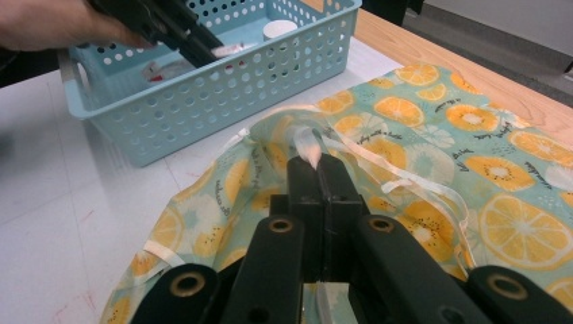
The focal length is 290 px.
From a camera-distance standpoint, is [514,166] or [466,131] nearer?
[514,166]

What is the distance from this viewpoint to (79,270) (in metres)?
0.24

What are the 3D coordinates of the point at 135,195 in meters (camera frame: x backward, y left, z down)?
(-0.280, 0.144, 0.032)

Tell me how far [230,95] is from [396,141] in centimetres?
16.5

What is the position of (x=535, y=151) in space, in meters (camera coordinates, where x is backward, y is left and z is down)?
(-0.247, -0.212, -0.008)

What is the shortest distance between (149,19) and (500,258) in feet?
1.04

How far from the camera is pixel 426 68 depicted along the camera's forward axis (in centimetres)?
34.0

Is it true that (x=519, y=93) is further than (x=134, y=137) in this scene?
Yes

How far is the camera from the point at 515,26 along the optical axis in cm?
132.2

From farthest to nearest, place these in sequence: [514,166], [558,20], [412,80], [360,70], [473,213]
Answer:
[558,20] > [360,70] > [412,80] > [514,166] > [473,213]

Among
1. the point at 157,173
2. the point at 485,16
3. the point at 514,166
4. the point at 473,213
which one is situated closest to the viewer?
the point at 473,213

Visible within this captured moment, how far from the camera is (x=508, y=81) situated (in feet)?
1.17

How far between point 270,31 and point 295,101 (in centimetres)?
8.2

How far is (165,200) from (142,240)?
0.04 metres

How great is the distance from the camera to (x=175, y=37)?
273 mm

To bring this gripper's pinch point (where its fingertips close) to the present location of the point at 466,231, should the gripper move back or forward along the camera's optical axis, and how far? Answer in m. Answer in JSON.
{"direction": "forward", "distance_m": 0.088}

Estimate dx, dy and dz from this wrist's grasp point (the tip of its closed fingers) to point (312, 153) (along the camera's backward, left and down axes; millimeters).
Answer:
(-6, -2, -10)

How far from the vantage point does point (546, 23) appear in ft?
4.03

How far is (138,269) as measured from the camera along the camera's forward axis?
0.626 feet

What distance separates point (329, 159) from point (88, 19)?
26.1cm

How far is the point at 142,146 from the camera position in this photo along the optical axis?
0.918 ft

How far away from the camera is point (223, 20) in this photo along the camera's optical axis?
0.44 metres

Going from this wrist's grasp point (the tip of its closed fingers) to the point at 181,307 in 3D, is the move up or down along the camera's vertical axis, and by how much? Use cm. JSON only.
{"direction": "down", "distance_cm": 1.9}

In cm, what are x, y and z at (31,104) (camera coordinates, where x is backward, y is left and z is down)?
(-38.3, 33.4, -7.5)

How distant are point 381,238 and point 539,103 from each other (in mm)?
382

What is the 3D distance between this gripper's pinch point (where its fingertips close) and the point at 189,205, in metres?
0.13

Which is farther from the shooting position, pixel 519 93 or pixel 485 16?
pixel 485 16
